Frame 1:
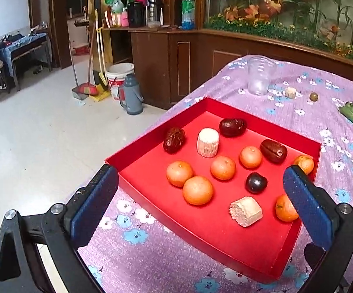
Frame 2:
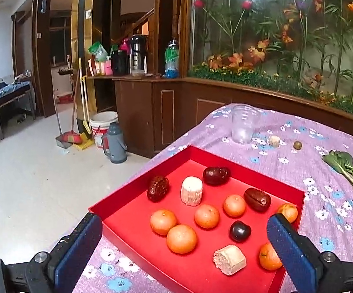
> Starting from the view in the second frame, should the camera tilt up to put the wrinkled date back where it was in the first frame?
No.
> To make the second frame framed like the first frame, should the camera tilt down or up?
Down.
